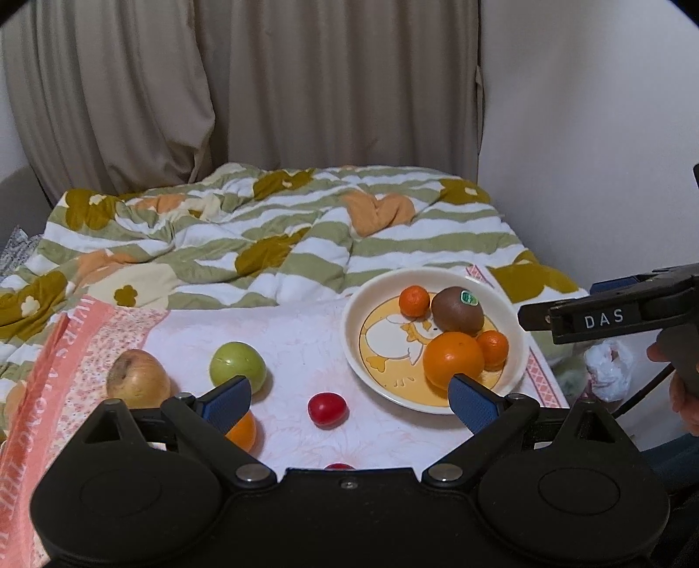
The vector from the green sticker at (469, 298) to the cream plate at (353, 306) has a length of 13 cm.
The breadth of the red tomato is about 3 cm.
Out of the yellow-red apple and the white plastic bag, closest to the camera is the yellow-red apple.
Of the red tomato and the cream plate, the camera is farther from the cream plate.
